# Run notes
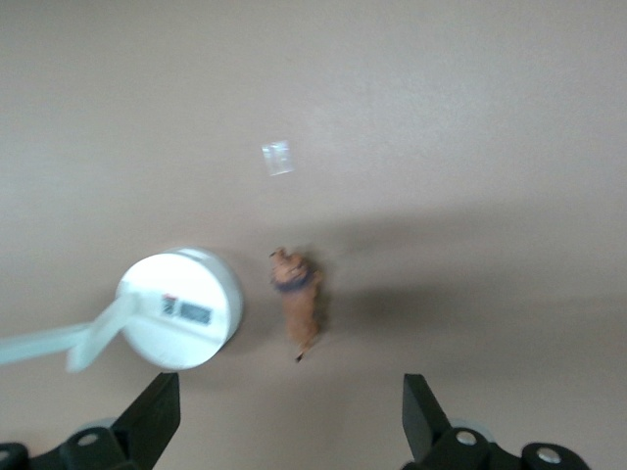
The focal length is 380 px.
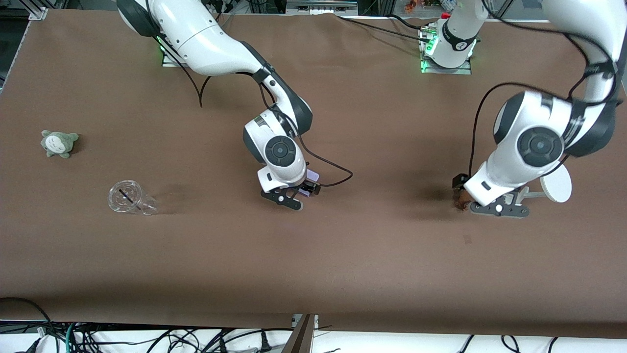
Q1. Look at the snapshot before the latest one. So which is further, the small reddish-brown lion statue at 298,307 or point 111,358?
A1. Measured from the camera, the farther of the small reddish-brown lion statue at 298,307 and point 111,358 is point 111,358.

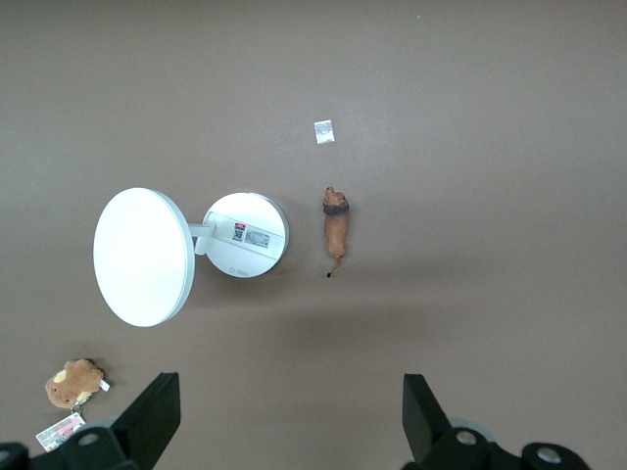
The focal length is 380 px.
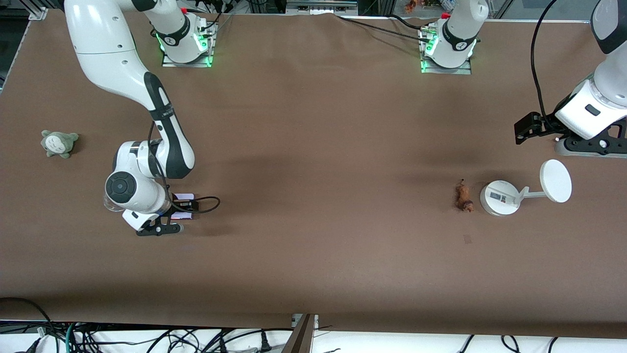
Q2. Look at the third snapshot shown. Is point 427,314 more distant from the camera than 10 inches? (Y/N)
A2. Y

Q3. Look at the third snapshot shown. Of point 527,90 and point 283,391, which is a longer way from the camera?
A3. Between point 283,391 and point 527,90, the one that lies farther from the camera is point 283,391.

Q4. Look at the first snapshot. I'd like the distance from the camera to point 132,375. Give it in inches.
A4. Point 132,375 has a depth from the camera of 16.9 inches.

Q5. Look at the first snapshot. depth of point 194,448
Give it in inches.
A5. The distance from the camera to point 194,448 comes out to 17.1 inches.

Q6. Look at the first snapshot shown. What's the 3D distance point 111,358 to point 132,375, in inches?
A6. Straight-line distance, point 111,358 to point 132,375: 1.2 inches.

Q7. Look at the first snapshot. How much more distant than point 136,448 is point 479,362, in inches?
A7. The front-to-back separation from point 136,448 back to point 479,362 is 9.6 inches.

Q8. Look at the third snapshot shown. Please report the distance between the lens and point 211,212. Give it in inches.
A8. The distance from the camera to point 211,212 comes out to 20.4 inches.

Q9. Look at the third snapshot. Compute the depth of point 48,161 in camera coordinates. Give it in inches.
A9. The scene depth at point 48,161 is 22.0 inches.

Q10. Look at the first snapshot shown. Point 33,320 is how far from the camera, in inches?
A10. Point 33,320 is at a depth of 17.2 inches.

